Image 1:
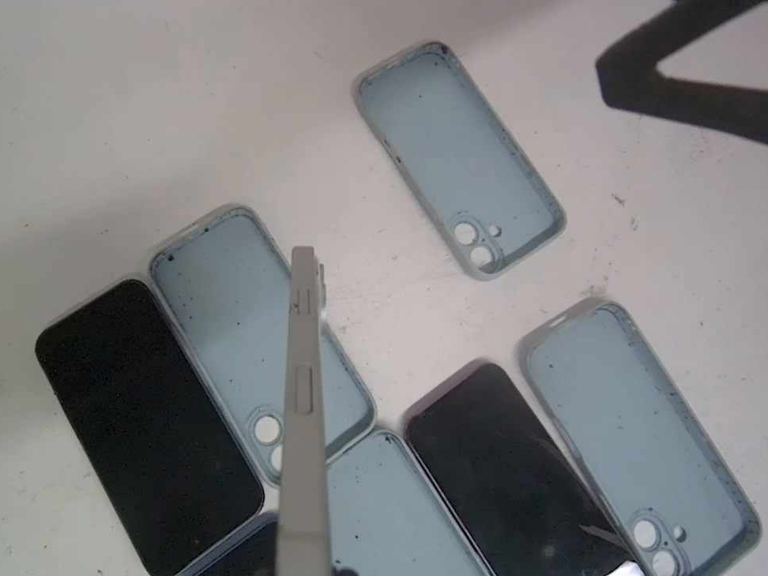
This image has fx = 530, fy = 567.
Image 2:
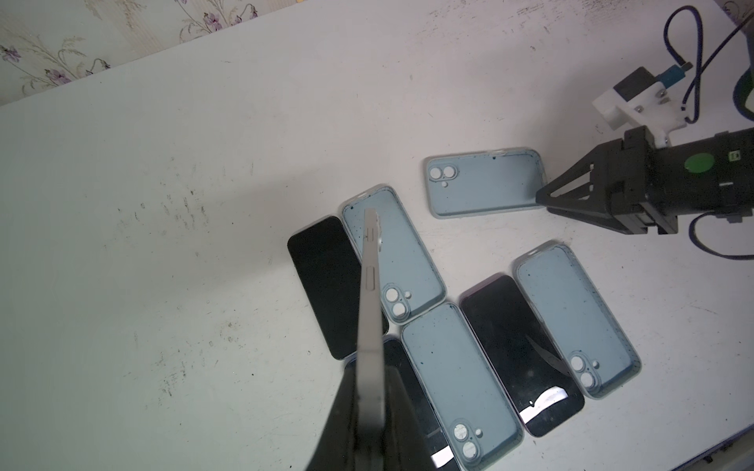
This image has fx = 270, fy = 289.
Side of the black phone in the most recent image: right.
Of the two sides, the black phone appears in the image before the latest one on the left.
